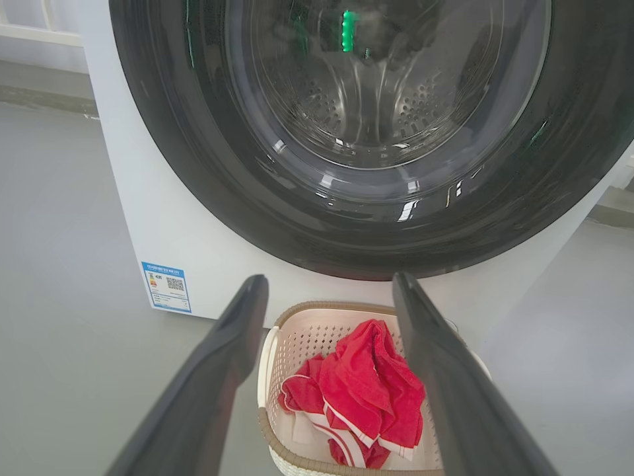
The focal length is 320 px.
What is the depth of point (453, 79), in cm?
33.9
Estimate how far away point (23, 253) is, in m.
0.69
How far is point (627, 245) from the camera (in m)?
1.23
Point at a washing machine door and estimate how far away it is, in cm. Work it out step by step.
Pixel: (171, 133)
Endpoints: (154, 140), (631, 140)
Apparent span = 631 - 154 = 477 px
Physical span ≈ 49.3 cm
Depth = focal length × physical span / apparent span = 320 × 49.3 / 477 = 33.1 cm
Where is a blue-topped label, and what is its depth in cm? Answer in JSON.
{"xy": [166, 287], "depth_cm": 57.4}
